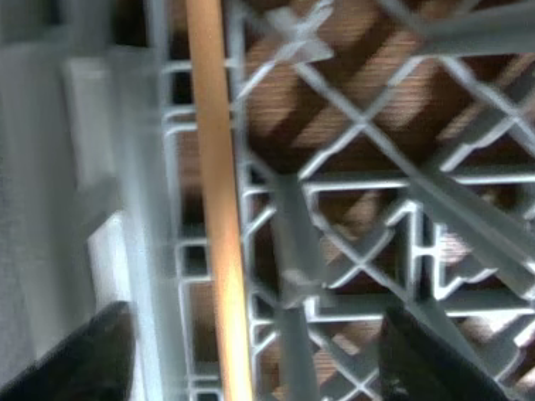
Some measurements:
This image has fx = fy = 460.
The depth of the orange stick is 11.8 cm.
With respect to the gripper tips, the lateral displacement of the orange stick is 0.8 cm left.
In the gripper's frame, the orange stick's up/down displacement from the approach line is 4.2 cm up.
